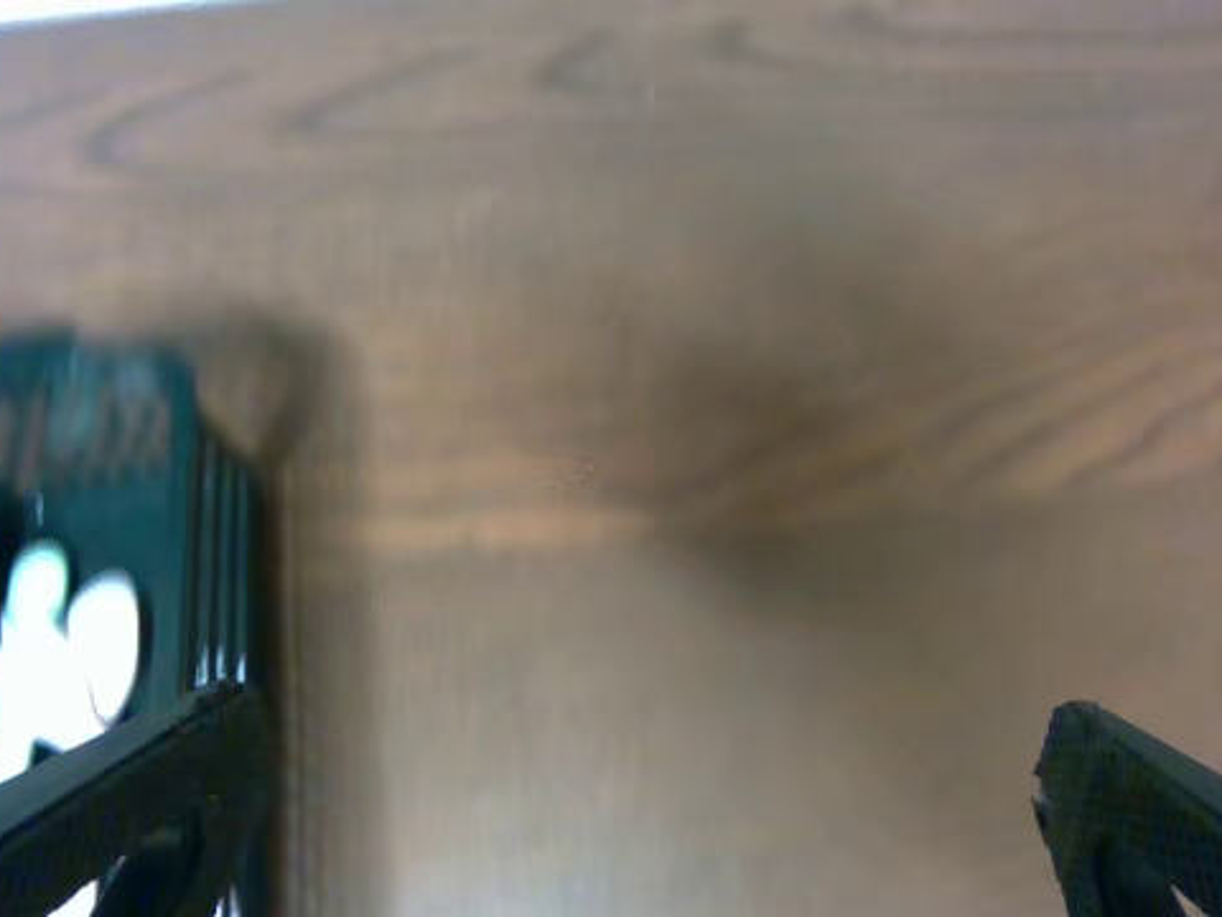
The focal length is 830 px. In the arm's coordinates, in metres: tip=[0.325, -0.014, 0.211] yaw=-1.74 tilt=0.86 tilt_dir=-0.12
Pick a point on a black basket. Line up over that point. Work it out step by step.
Black basket: at (39, 436)
Spot straight below the gripper: (683, 812)
Gap right in the picture ≈ -0.239 m
Gap up in the picture ≈ 0.124 m
Picture right, in the arm's axes = (cos(yaw), sin(yaw)) = (cos(-1.74), sin(-1.74)) = (-0.168, -0.986)
Picture up, in the arm's axes = (-sin(yaw), cos(yaw)) = (0.986, -0.168)
Move = gap right · picture right + gap up · picture up = -0.239 · (-0.168, -0.986) + 0.124 · (0.986, -0.168) = (0.162, 0.215) m
New position = tip + move = (0.325, -0.014) + (0.162, 0.215) = (0.487, 0.201) m
Distance to move = √(0.162² + 0.215²) = 0.269 m
Lined up before the move (within 0.02 m)? 0.269 ≥ 0.02, so no
